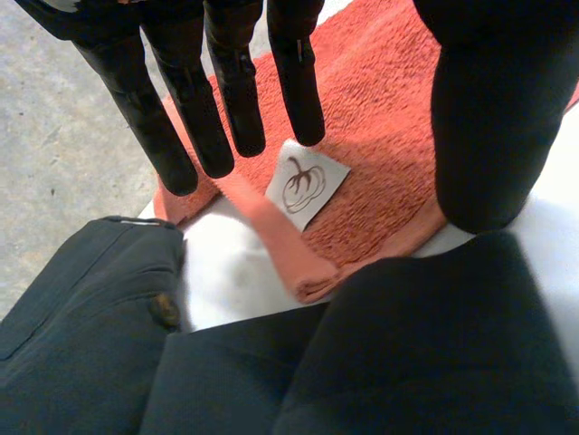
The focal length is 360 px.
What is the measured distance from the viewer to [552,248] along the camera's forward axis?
0.271 ft

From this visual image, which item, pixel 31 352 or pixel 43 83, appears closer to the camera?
pixel 31 352

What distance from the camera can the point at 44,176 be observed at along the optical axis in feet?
1.447

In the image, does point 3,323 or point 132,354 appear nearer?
point 132,354

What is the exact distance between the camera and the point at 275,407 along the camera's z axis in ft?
0.279

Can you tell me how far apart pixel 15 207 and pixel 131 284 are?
37.4cm

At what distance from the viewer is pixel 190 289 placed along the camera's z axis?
0.653 ft

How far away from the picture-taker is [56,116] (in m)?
0.450

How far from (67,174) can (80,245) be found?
293 mm

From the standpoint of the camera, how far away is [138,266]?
0.174 metres

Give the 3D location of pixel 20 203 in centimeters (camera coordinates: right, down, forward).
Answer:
(-32.7, -2.1, 42.7)

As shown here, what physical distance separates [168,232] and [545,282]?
20.4 centimetres

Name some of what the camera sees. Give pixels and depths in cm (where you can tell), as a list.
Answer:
- button [165,309]: 15.4 cm
- white label [307,181]

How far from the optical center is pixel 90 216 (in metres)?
0.471

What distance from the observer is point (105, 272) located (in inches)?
6.91

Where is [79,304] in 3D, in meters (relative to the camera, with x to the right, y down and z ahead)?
(-0.087, 0.034, 0.145)

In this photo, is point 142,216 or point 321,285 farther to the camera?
point 142,216
